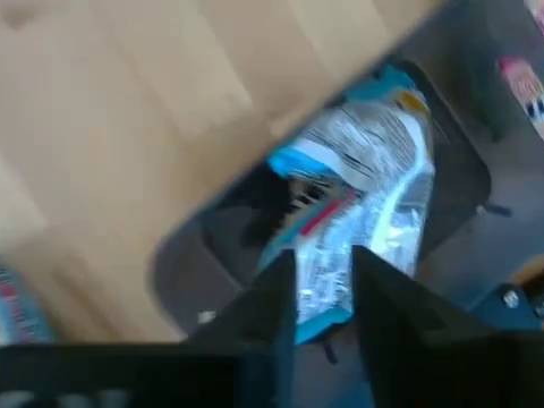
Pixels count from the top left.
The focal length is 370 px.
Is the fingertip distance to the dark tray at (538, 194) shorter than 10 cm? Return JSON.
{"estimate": false}
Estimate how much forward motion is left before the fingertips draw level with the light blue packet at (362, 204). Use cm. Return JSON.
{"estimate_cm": 5.2}
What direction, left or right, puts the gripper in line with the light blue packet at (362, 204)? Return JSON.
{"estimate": "right"}
